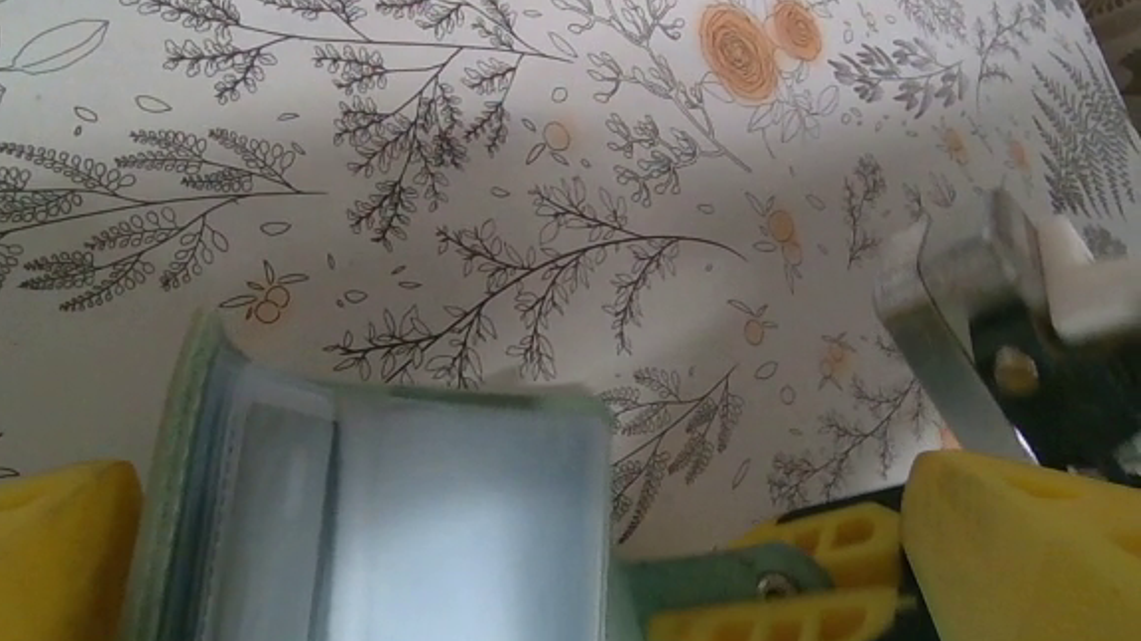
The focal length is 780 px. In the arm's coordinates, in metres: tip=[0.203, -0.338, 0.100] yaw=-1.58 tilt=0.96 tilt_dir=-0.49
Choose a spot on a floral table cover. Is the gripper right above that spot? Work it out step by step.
Floral table cover: at (689, 8)
Where the gripper would land: (304, 497)
Gap right in the image: about 0.123 m
Gap up in the image: about 0.161 m
Image right, in the arm's axes = (cos(yaw), sin(yaw)) = (cos(-1.58), sin(-1.58)) = (-0.009, -1.000)
Image up, in the arm's axes = (-sin(yaw), cos(yaw)) = (1.000, -0.009)
Move = gap right * image right + gap up * image up = 0.123 * (-0.009, -1.000) + 0.161 * (1.000, -0.009) = (0.160, -0.124) m
Target = tip + move = (0.203, -0.338) + (0.160, -0.124) = (0.363, -0.462) m
Length of the move = sqrt(0.160^2 + (-0.124)^2) = 0.202 m
Lined up (within 0.02 m)? 0.202 >= 0.02, so no
